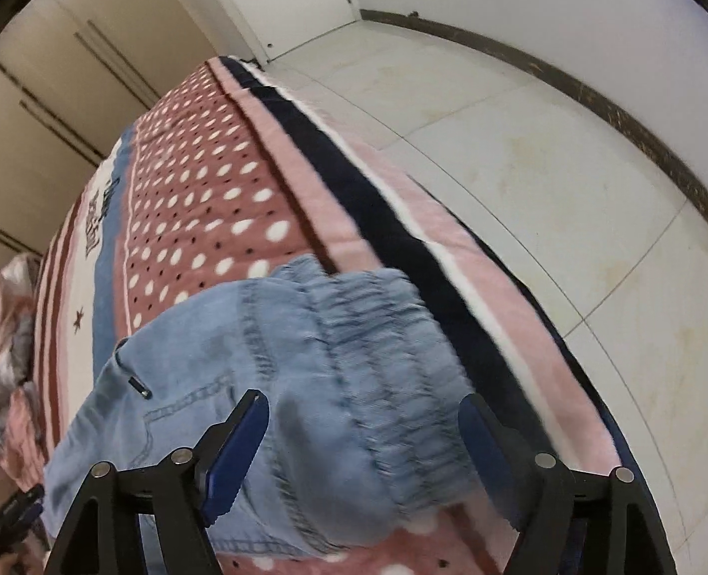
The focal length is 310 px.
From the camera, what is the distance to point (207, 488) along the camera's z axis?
57 millimetres

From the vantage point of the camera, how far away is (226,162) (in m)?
0.335

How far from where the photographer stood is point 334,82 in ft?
4.331

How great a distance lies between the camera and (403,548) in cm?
12.7

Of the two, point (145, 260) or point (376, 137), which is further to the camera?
point (376, 137)

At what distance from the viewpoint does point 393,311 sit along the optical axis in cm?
14.2

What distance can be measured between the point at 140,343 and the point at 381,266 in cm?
17.9

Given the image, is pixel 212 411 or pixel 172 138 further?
pixel 172 138

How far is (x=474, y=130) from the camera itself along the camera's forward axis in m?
0.923

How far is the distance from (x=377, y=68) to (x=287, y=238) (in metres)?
1.511

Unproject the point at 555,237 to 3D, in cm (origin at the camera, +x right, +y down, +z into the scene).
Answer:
(54.2, -14.7, 69.8)

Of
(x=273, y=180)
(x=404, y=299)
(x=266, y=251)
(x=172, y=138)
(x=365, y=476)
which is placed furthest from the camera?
(x=172, y=138)

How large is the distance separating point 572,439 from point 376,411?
0.419 feet

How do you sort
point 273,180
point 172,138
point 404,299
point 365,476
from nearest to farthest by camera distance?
1. point 365,476
2. point 404,299
3. point 273,180
4. point 172,138

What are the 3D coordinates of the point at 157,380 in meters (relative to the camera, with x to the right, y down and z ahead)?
(-0.136, 0.061, 0.174)

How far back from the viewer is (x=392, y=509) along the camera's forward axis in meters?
0.104

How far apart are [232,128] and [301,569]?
496 millimetres

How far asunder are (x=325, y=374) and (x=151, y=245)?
1.105 ft

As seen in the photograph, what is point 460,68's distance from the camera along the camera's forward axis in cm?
110.9

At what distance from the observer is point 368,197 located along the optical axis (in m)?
0.246

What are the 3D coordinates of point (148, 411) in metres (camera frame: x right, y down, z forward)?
(-0.152, 0.086, 0.175)

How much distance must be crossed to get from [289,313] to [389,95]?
131.6 cm
